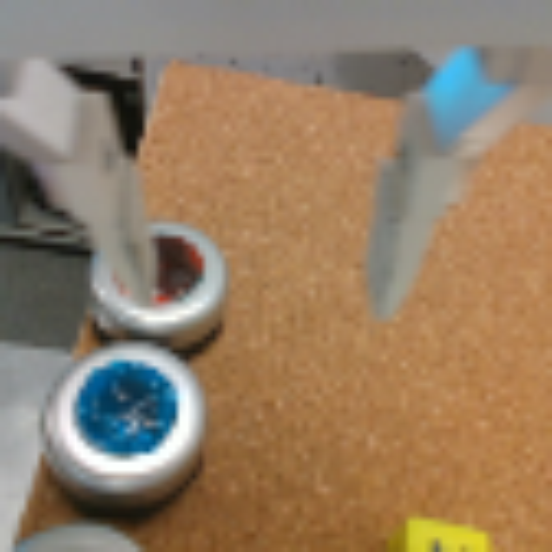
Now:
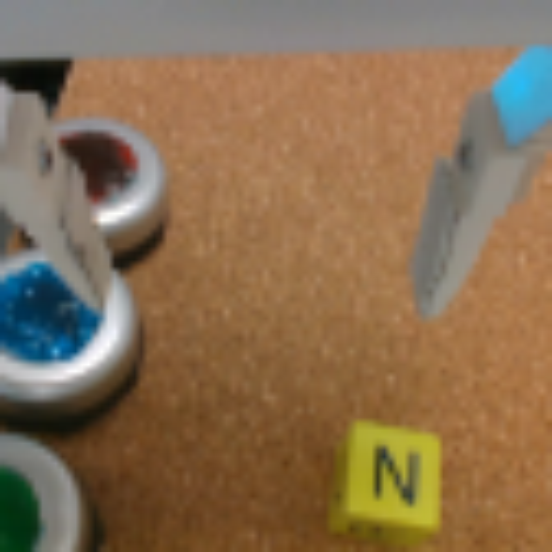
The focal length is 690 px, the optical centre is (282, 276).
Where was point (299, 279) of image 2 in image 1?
[346, 372]
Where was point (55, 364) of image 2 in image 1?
[136, 456]
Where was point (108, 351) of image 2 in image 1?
[183, 445]
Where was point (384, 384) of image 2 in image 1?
[429, 476]
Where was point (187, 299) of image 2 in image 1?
[243, 389]
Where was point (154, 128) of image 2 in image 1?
[209, 225]
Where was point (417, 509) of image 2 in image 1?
out of view
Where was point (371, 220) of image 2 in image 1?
[410, 315]
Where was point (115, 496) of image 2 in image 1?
out of view
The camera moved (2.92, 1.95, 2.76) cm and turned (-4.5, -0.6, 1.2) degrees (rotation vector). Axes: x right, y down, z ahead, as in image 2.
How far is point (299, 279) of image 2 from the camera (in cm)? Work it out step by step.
Same point in image 1: (346, 372)
Lens distortion: small
With the camera's turn undone = (346, 372) rotated by (4.5, 0.6, -1.2) degrees = (354, 316)
Disparity in x = 354 − 299 = 55 px
Pixels from centre = 354 − 282 = 72 px
Depth = (focal length × move right − pixels from centre × move ahead) / disparity = (690 × 2.92 − 72 × 2.76) / 55 = (2014.8 − 198.72) / 55 = 1816.08 / 55 = 33.0 cm
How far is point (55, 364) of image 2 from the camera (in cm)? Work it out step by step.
Same point in image 1: (136, 456)
Lens distortion: small
With the camera's turn undone = (136, 456) rotated by (4.5, 0.6, -1.2) degrees = (149, 402)
Disparity in x = 149 − 55 = 94 px
Pixels from centre = 149 − 282 = -133 px
Depth = (focal length × move right − pixels from centre × move ahead) / disparity = (690 × 2.92 − (-133) × 2.76) / 94 = (2014.8 − (-367.08)) / 94 = 2381.88 / 94 = 25.3 cm
